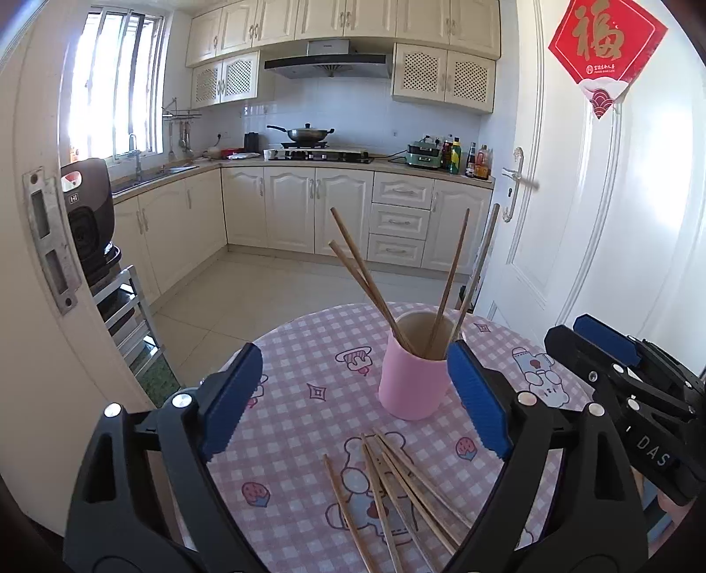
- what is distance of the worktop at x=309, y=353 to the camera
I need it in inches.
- It's roughly 14.5 in from the lens.
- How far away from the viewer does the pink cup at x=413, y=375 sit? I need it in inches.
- The pink cup at x=413, y=375 sits about 9.6 in away.
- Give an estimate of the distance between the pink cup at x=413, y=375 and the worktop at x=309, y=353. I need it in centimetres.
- Around 17.4 cm, point to point.
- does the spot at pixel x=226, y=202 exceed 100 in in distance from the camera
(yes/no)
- no
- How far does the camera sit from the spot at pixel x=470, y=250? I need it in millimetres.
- Approximately 1830 mm.
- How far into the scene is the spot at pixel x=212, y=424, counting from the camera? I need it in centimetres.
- About 6.5 cm.
